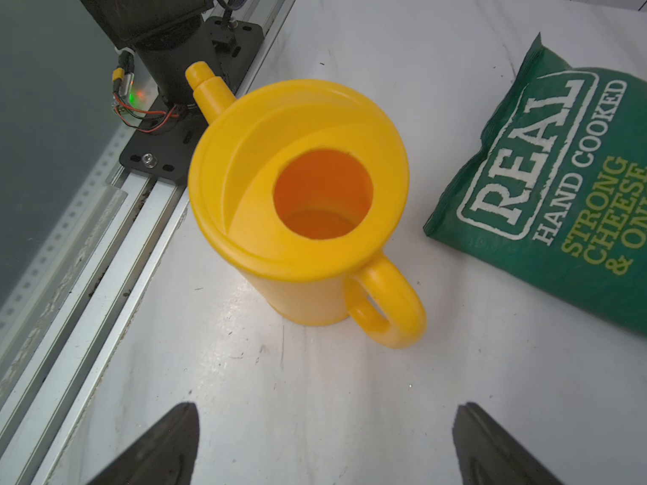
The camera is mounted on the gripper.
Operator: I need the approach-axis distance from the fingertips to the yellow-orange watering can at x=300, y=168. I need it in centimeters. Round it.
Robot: 7 centimeters.
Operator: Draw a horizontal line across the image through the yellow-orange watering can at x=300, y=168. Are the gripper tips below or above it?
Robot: Below.
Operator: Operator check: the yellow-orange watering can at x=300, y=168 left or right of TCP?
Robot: Left.
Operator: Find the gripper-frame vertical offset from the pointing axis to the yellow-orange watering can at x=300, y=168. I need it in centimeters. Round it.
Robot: 6 centimeters up.
